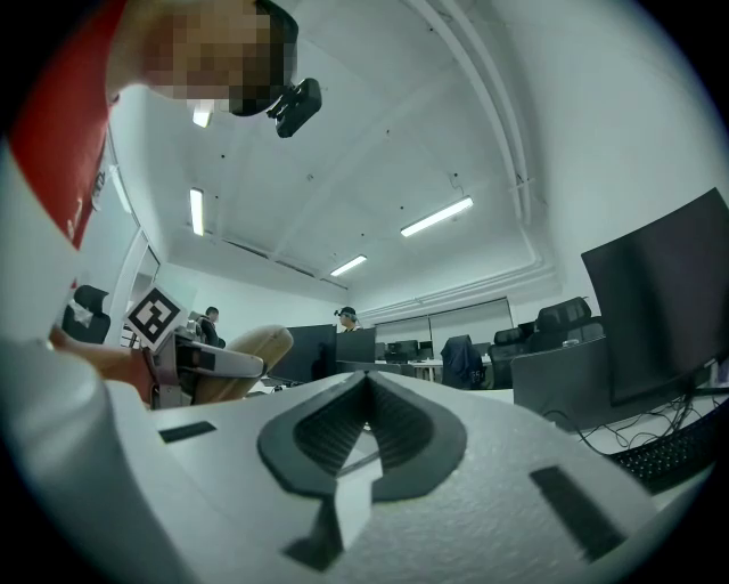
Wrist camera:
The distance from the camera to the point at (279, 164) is 2.01 metres.
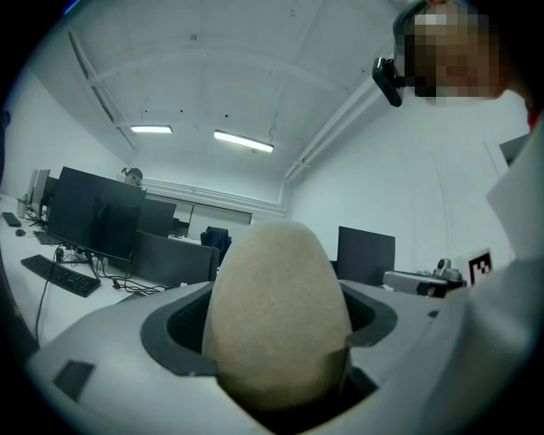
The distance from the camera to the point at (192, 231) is 3.14 metres.
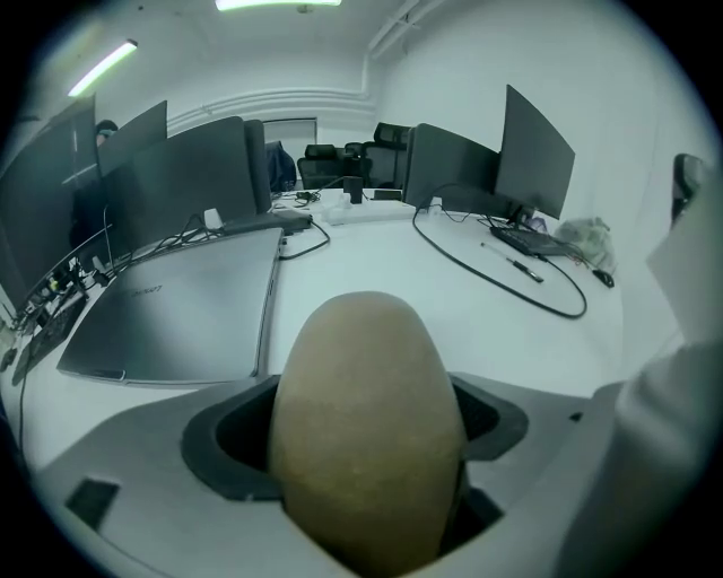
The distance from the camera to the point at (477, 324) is 0.15 metres.
